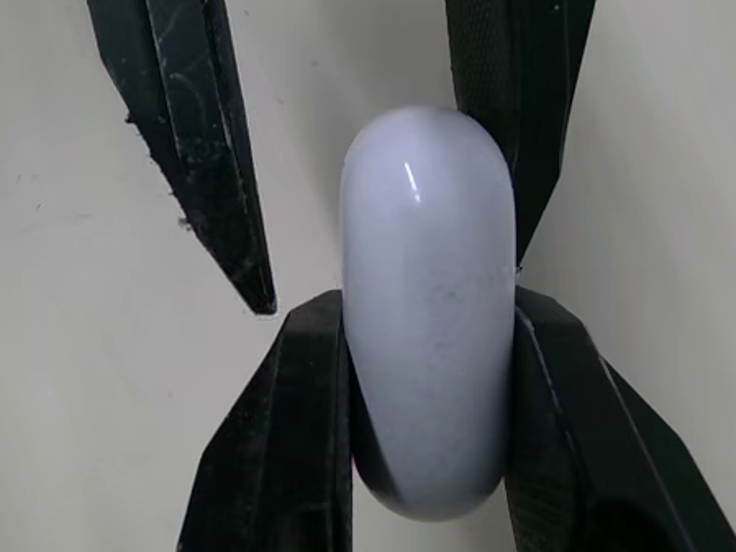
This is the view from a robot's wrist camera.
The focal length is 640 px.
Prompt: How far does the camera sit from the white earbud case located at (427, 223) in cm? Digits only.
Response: 6.8

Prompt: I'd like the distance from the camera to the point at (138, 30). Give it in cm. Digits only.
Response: 7.2

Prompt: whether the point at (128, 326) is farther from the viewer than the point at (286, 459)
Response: yep

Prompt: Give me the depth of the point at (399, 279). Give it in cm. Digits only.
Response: 7.0

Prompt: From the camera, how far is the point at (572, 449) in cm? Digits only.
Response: 6.2

